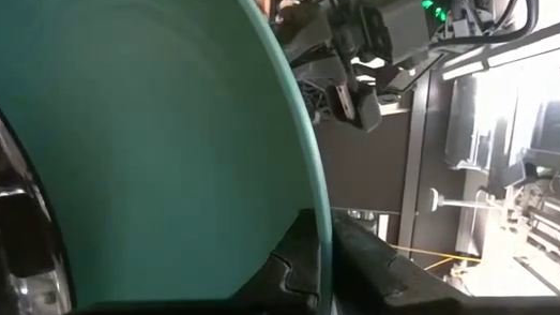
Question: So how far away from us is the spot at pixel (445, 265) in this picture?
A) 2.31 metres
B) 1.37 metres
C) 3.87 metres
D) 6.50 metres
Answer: C) 3.87 metres

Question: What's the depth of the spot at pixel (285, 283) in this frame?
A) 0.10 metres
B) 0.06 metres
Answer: B) 0.06 metres

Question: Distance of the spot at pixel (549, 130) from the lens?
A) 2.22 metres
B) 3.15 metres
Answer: A) 2.22 metres

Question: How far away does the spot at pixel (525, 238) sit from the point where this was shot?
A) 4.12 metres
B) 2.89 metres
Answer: B) 2.89 metres

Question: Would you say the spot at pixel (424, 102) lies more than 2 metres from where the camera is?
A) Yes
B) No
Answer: A) Yes

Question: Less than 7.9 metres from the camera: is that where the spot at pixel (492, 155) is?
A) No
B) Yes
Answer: B) Yes

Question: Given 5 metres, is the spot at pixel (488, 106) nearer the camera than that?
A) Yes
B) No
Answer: A) Yes

